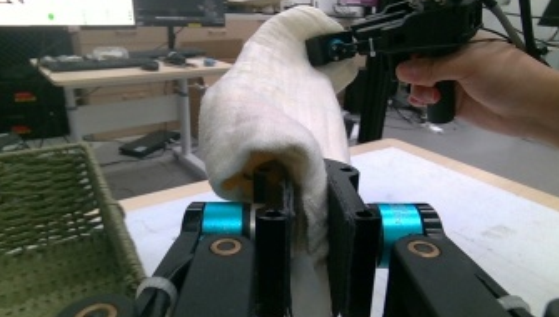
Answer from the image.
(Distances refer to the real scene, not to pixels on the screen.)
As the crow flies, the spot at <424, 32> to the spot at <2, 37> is 295.3 centimetres.
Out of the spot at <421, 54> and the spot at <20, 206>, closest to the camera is the spot at <421, 54>.
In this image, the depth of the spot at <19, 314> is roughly 30.7 centimetres.
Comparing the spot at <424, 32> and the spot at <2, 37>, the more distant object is the spot at <2, 37>.
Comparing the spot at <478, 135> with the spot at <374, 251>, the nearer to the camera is the spot at <374, 251>.
